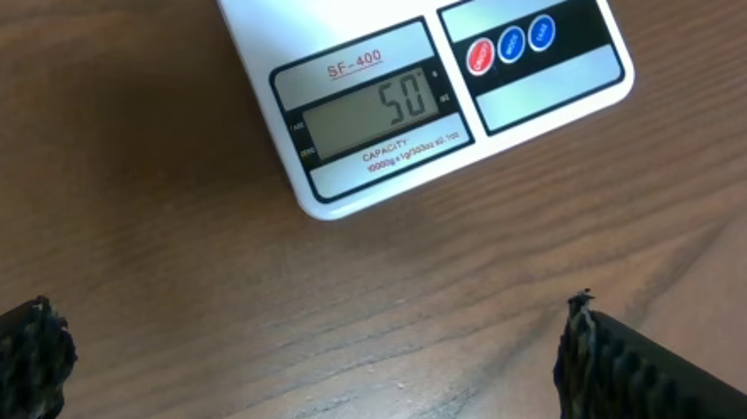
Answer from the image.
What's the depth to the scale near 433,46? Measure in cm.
22.1 cm
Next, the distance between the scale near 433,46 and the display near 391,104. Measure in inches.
1.2 in
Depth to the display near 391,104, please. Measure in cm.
21.7 cm
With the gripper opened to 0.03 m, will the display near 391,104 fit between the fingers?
yes
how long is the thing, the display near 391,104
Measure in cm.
5.1 cm
